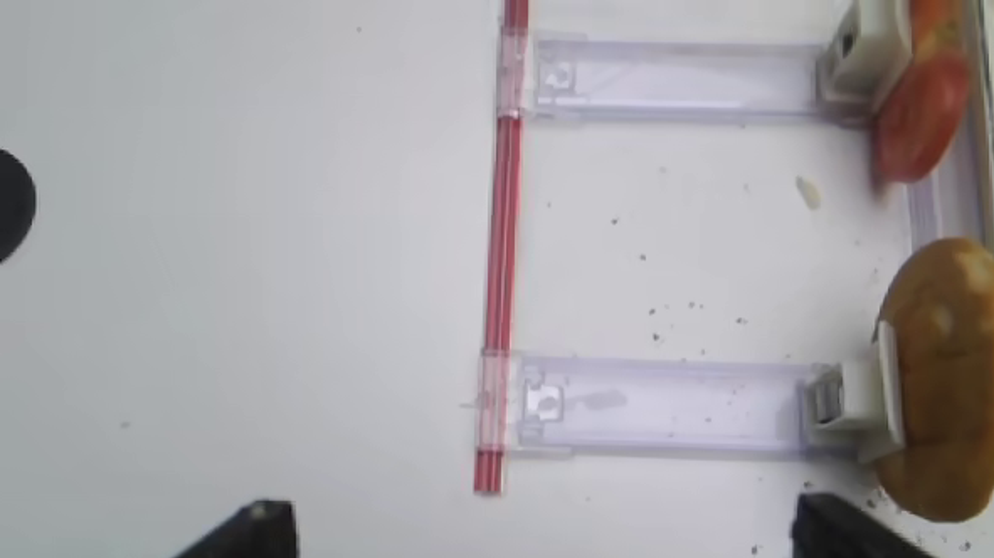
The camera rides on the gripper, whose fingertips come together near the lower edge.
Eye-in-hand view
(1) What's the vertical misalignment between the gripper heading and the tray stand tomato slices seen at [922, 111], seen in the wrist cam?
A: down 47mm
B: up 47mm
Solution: B: up 47mm
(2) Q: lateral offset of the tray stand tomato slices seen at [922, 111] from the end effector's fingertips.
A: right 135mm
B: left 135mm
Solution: A: right 135mm
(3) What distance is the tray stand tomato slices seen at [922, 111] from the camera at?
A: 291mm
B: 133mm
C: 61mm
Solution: A: 291mm
